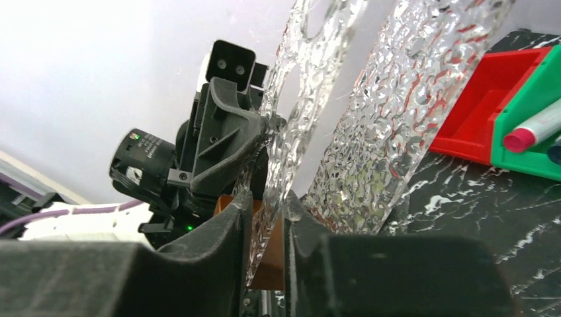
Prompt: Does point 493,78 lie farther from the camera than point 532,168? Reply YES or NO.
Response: YES

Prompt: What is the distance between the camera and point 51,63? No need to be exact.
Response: The photo places point 51,63 at a depth of 554 mm.

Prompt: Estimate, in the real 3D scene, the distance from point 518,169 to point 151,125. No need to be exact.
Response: From point 518,169 to point 151,125 it is 666 mm.

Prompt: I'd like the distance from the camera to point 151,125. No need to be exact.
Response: In camera coordinates, point 151,125 has a depth of 640 mm.

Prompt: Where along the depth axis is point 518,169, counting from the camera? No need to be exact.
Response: In this image, the depth of point 518,169 is roughly 373 mm.

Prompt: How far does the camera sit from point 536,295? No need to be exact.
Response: The estimated depth of point 536,295 from the camera is 307 mm.

